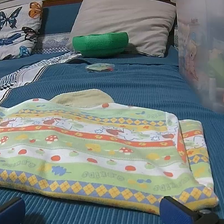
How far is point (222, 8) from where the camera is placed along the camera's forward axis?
0.289m

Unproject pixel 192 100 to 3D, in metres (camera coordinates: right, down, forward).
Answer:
(0.154, -0.026, 0.382)

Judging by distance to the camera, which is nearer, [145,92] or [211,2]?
[211,2]

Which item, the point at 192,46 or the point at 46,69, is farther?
the point at 46,69

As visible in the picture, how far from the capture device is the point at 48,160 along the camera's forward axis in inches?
7.12

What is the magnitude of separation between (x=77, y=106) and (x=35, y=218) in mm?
202

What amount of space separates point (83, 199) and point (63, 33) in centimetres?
140.2

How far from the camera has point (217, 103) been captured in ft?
1.139

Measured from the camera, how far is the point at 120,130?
243 mm

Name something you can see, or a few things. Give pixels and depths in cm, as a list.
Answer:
- grey pillow (120, 20): 109.6 cm
- green cushion (100, 43): 85.4 cm

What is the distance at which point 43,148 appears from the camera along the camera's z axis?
19.5cm

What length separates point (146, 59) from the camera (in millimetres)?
896

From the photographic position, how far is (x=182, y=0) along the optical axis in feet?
1.509

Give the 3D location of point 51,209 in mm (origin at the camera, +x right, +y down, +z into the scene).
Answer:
(-48, 76, 147)

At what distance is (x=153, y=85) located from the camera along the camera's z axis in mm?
443

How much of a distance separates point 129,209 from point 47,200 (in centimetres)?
6.8

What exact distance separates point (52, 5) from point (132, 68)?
3.933 ft

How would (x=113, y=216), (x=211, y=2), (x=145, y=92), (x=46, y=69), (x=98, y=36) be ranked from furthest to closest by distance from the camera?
(x=98, y=36) > (x=46, y=69) > (x=145, y=92) > (x=211, y=2) > (x=113, y=216)
